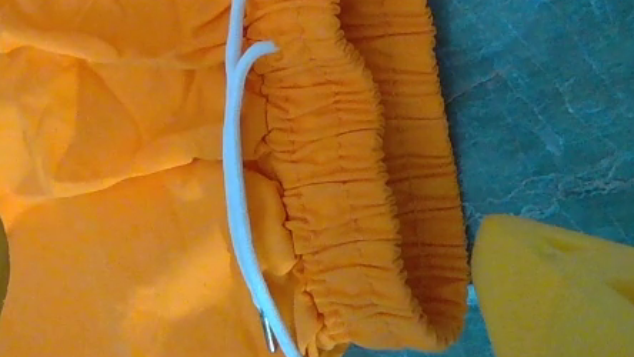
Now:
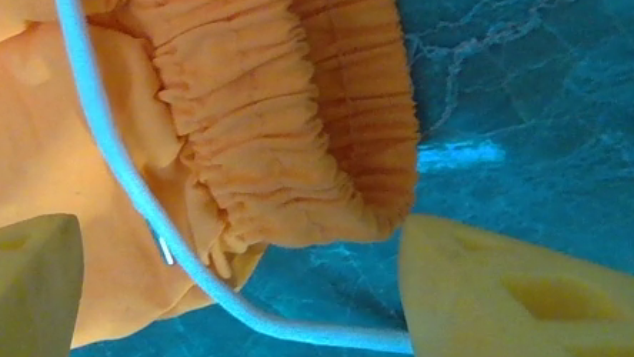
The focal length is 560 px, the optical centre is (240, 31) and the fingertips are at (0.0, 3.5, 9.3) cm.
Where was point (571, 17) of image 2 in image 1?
[580, 209]
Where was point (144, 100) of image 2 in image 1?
[274, 226]
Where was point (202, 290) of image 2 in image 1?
out of view
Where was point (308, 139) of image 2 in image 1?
[393, 272]
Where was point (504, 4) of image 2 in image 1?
[534, 193]
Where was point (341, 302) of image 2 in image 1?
out of view
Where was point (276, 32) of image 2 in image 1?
[376, 197]
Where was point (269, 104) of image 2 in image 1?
[366, 244]
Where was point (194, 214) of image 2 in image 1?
[299, 314]
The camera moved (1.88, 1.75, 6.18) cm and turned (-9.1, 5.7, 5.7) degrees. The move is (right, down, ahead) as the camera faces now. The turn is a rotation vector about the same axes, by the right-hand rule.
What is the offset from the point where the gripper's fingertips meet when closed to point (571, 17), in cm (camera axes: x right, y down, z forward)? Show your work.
In image 1: (580, 209)
Lens distortion: small
Without the rotation = (580, 209) rotated by (9.1, -5.7, -5.7) degrees = (509, 80)
Shift in y = 80 - 17 = 63 px
Pixels from centre = 80 - 31 = 49 px
Depth = (focal length · move down - pixels from centre · move ahead) / shift = (560 · 1.75 - 49 · 6.18) / 63 = (980 - 302.82) / 63 = 677.18 / 63 = 10.7 cm
Right of the camera = (x - centre x) · depth / focal length = (571 - 240) · 10.7 / 560 = 6.3 cm
Down from the camera = (y - centre y) · depth / focal length = (17 - 31) · 10.7 / 560 = -0.3 cm
Offset = (right, down, depth) - fingertips = (6.3, -0.3, 10.7) - (0.0, 3.5, 9.3) = (6.3, -3.8, 1.4) cm
Between the fingers? no
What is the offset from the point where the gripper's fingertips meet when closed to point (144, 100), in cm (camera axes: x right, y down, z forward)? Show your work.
In image 1: (274, 226)
Lens distortion: small
Without the rotation = (274, 226) rotated by (9.1, -5.7, -5.7) degrees = (232, 129)
Shift in x = 232 - 144 = 88 px
Pixels from centre = 232 - 240 = -8 px
Depth = (focal length · move right - pixels from centre · move ahead) / shift = (560 · 1.88 - (-8) · 6.18) / 88 = (1052.8 - (-49.44)) / 88 = 1102.24 / 88 = 12.5 cm
Right of the camera = (x - centre x) · depth / focal length = (144 - 240) · 12.5 / 560 = -2.1 cm
Down from the camera = (y - centre y) · depth / focal length = (100 - 31) · 12.5 / 560 = 1.5 cm
Offset = (right, down, depth) - fingertips = (-2.1, 1.5, 12.5) - (0.0, 3.5, 9.3) = (-2.1, -2.0, 3.2) cm
Between the fingers? no
